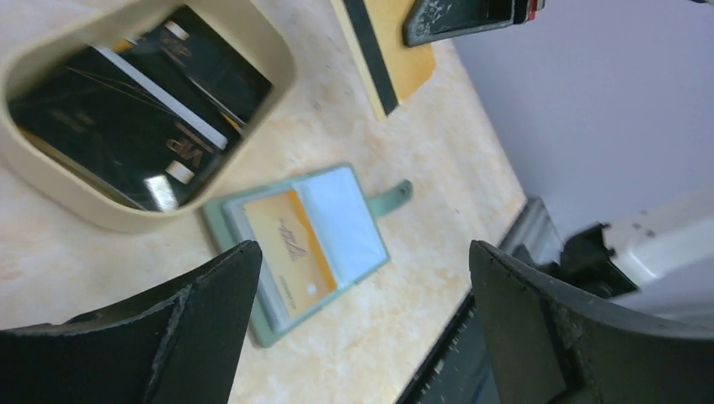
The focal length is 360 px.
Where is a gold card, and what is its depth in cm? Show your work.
Position in the image: (276, 214)
Opposite edges: (268, 197), (314, 304)
Apparent span = sqrt((314 - 268)**2 + (304 - 197)**2) = 116 px
True span ~ 8.6 cm
Distance = focal length * true span / apparent span = 360 * 8.6 / 116 = 26.7 cm
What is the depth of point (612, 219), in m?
0.709
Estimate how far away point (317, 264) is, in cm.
28.2
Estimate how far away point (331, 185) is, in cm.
32.1
